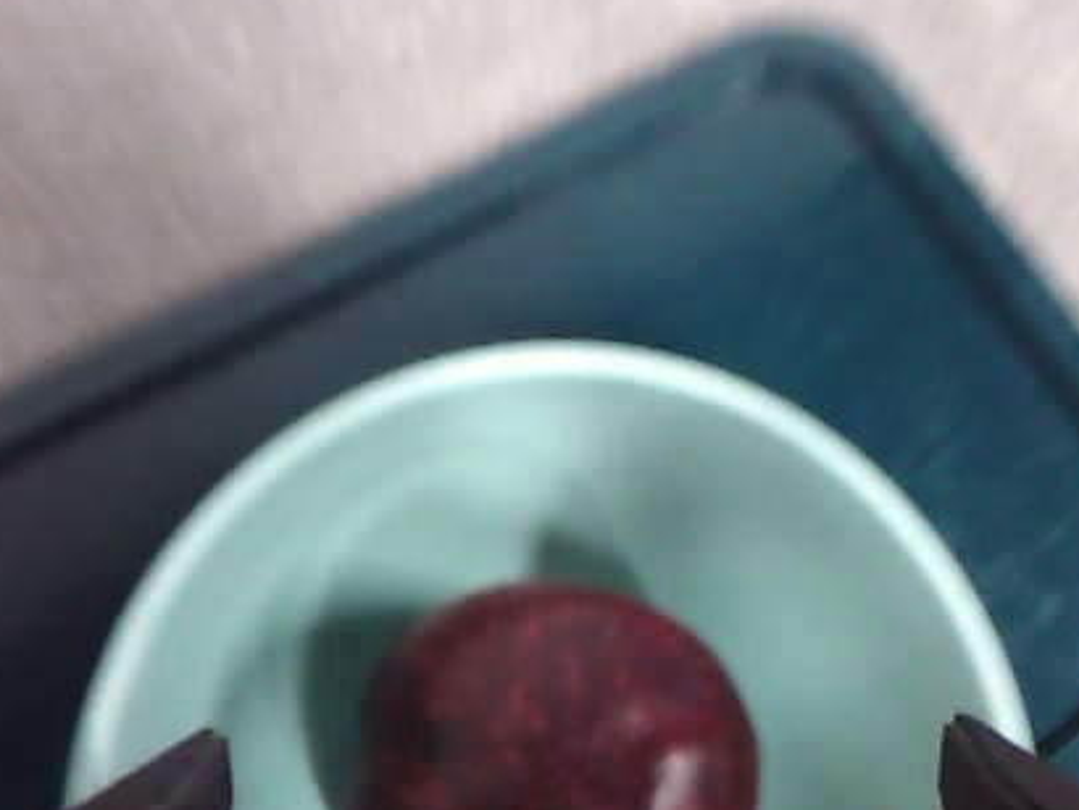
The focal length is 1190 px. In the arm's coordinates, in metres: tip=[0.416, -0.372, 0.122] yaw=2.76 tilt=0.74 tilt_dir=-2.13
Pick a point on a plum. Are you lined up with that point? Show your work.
Plum: pixel (551, 803)
Going straight down, the gripper lands at: (563, 787)
Offset right in the image ~ -0.001 m
Offset up in the image ~ -0.002 m
Image right, in the arm's axes = (cos(yaw), sin(yaw)) = (cos(2.76), sin(2.76)) = (-0.928, 0.372)
Image up, in the arm's axes = (-sin(yaw), cos(yaw)) = (-0.372, -0.928)
Move = offset right * image right + offset up * image up = -0.001 * (-0.928, 0.372) + (-0.002) * (-0.372, -0.928) = (0.002, 0.001) m
Target = tip + move = (0.416, -0.372) + (0.002, 0.001) = (0.418, -0.371) m
Distance to move = sqrt(0.002**2 + 0.001**2) = 0.002 m
Lined up (within 0.02 m)? 0.002 < 0.02, so yes
